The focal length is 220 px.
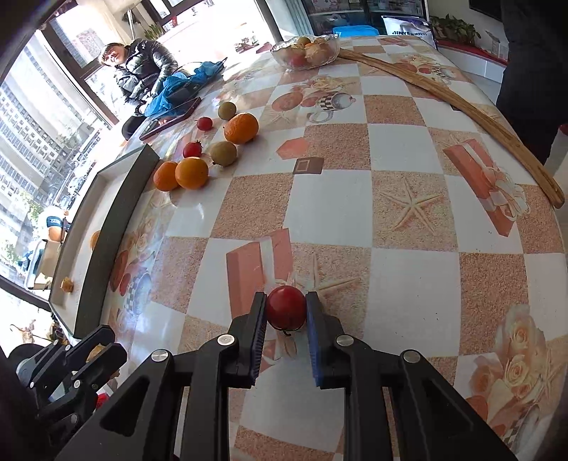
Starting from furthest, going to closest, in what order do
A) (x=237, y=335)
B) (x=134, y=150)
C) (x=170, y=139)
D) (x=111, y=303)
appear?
(x=170, y=139)
(x=134, y=150)
(x=111, y=303)
(x=237, y=335)

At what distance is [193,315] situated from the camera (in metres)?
0.149

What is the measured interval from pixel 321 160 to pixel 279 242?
0.080 meters

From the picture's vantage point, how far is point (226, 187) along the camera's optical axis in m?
0.197

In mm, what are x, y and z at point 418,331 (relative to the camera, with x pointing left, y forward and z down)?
(-75, 101, 51)

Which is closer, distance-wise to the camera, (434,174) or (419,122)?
(434,174)

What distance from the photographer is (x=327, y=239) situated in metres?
0.144

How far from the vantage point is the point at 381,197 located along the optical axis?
145 millimetres

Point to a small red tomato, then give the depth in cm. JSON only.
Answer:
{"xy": [285, 307], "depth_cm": 11.1}

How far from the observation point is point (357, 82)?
223mm

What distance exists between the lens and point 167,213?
0.696ft

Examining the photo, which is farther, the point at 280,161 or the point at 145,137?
the point at 145,137

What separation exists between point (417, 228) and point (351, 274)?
0.182 ft

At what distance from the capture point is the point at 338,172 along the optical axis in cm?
16.5

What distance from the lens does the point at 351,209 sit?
0.148 meters

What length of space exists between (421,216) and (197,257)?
17.4 centimetres

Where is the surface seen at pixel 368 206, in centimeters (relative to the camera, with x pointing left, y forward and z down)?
(-5.8, 14.5, -2.5)

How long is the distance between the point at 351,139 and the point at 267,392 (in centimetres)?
20.9
